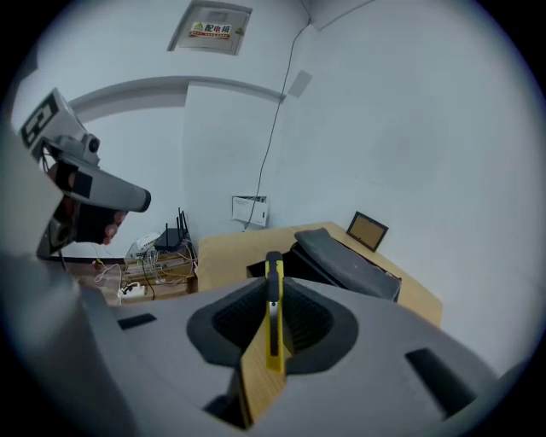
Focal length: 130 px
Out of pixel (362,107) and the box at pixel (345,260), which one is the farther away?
pixel (362,107)
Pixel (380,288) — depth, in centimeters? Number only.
18.0
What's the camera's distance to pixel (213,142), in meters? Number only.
0.740
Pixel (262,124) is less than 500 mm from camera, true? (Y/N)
N.
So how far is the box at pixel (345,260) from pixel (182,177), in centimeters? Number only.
101.3
